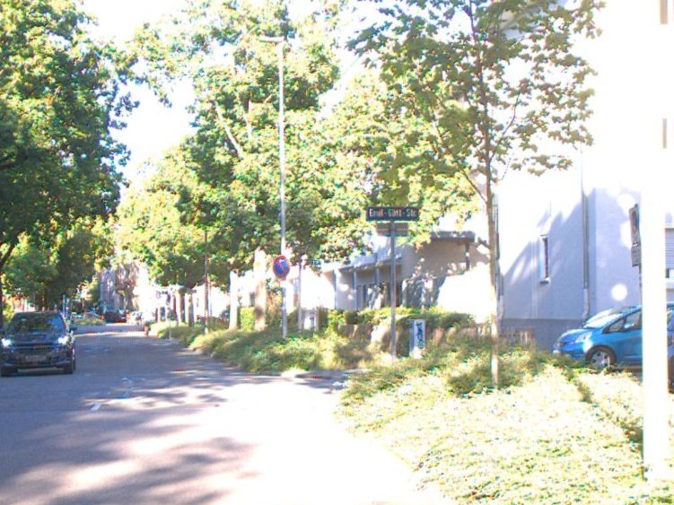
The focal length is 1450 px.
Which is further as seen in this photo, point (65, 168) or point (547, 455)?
point (65, 168)

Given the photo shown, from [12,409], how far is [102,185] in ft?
106

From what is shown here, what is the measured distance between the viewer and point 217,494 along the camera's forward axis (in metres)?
12.0

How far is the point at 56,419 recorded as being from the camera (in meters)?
20.2

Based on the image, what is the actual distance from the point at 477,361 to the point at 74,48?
2926cm

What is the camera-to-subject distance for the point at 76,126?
4479 centimetres

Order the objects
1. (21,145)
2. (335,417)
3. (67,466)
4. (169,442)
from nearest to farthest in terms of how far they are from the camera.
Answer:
(67,466) < (169,442) < (335,417) < (21,145)

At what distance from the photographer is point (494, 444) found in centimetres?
1169

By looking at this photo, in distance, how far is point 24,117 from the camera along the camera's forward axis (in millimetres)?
39969

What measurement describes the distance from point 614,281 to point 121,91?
1900cm

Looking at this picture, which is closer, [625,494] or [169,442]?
[625,494]

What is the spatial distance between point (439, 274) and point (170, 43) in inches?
820

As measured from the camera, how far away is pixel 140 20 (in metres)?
51.9

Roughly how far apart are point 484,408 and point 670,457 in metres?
5.48

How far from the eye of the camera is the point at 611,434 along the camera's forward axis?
32.6 feet

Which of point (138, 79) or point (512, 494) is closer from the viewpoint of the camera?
point (512, 494)

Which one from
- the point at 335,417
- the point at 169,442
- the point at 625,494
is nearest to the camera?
the point at 625,494

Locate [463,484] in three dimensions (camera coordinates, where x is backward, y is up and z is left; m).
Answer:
(-11.25, -1.72, -0.97)

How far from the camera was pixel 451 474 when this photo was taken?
11890mm

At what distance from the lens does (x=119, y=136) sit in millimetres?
54661

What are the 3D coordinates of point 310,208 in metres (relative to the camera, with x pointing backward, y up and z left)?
(-40.31, 1.17, 0.77)

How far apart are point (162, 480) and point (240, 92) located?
39.0 metres

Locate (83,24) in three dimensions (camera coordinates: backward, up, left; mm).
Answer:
(-44254, 6659, 7802)
